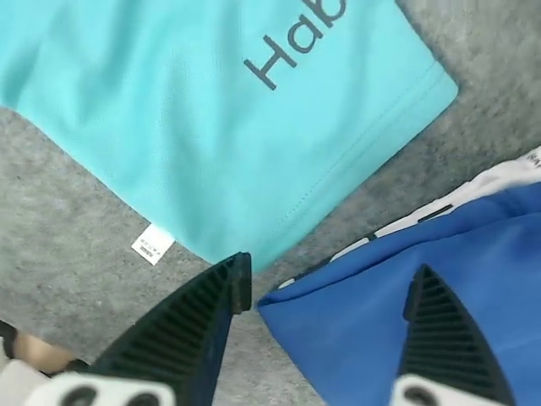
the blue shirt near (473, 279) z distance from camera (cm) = 18.3
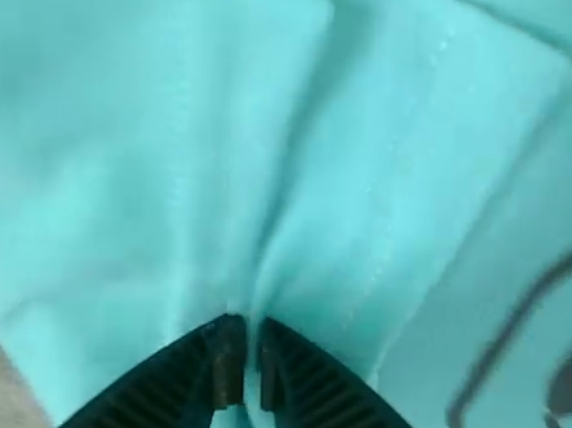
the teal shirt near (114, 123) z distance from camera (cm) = 11.4
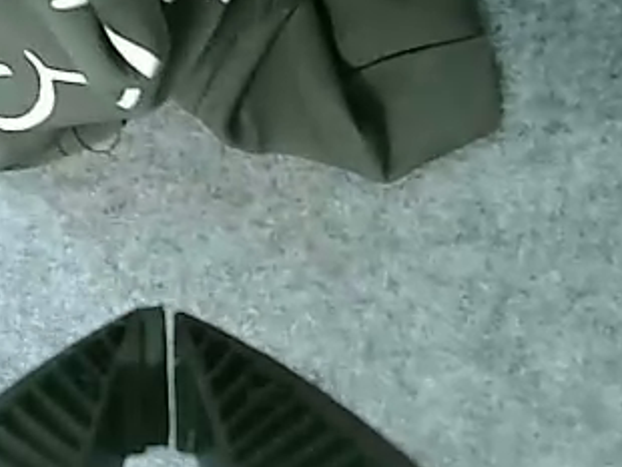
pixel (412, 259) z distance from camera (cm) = 24.5
